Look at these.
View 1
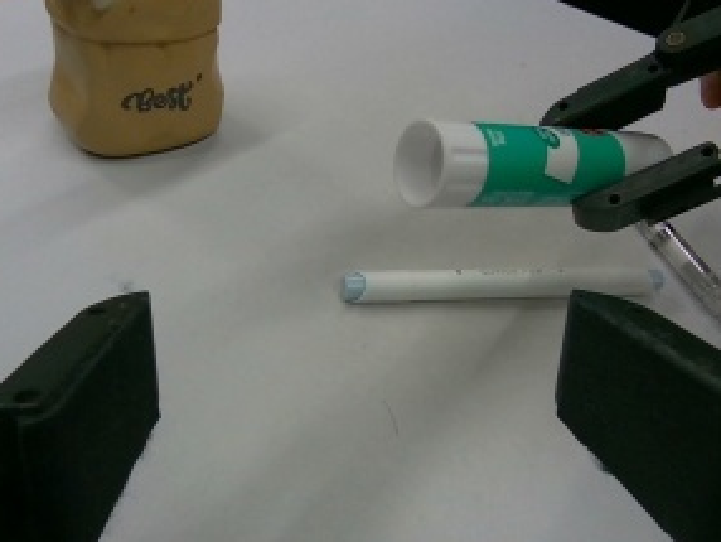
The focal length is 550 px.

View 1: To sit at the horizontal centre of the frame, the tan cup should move right.
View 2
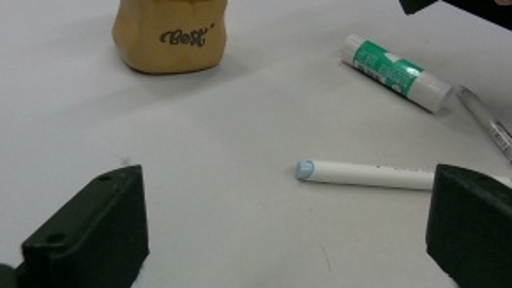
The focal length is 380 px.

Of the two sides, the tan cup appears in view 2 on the left.
